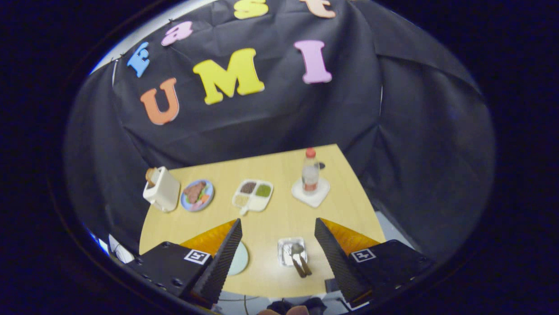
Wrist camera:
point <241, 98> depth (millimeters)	679
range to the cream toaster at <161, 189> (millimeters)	495
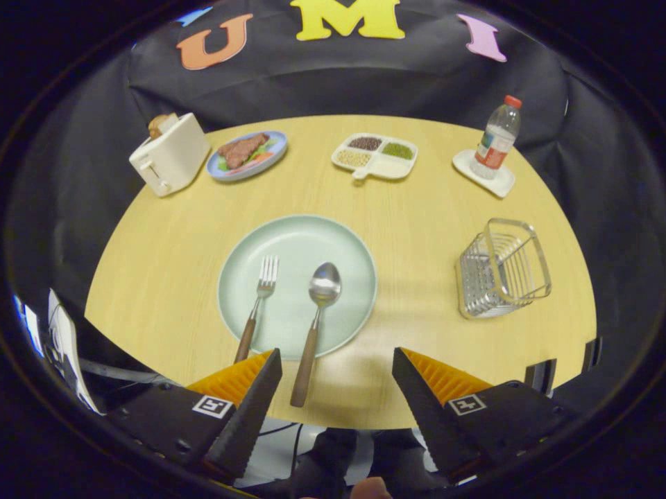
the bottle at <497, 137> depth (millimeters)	272
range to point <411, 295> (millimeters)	258
